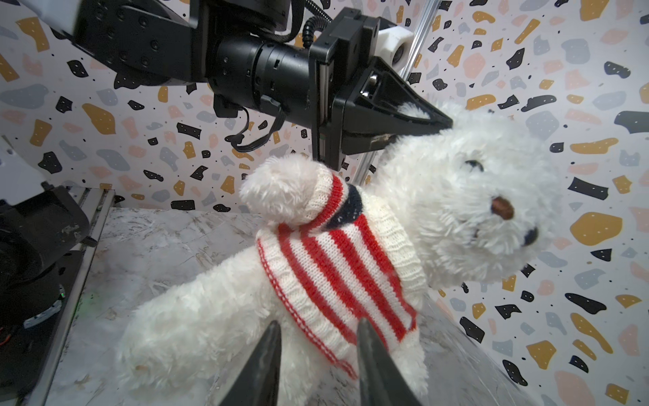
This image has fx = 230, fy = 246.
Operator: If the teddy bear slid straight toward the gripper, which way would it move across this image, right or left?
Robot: Left
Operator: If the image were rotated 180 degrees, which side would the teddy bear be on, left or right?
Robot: Left
